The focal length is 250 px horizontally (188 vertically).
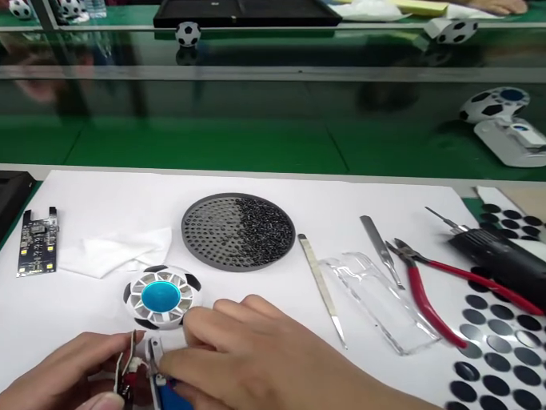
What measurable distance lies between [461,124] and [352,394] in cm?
57.3

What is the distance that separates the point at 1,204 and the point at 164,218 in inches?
7.28

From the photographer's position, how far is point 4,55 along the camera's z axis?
886 millimetres

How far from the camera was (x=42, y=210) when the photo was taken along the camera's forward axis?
0.709 ft

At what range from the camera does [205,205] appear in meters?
0.28

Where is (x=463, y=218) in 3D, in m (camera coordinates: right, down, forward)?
(0.198, 0.024, 0.387)

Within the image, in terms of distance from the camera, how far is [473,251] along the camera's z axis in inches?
12.91

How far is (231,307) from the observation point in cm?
16.9

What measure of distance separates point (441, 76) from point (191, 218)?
1.44 metres

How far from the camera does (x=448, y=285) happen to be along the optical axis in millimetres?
312

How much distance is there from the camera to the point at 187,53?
0.66 meters

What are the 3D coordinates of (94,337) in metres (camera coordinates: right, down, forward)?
(-0.116, 0.122, 0.135)

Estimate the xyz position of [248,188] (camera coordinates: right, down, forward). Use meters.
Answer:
(-0.030, -0.027, 0.325)

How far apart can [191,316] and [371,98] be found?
66.90 inches

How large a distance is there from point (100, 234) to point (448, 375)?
0.33m

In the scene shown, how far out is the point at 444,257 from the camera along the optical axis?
0.34 m

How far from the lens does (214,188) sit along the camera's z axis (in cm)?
31.0

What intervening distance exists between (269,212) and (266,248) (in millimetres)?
54
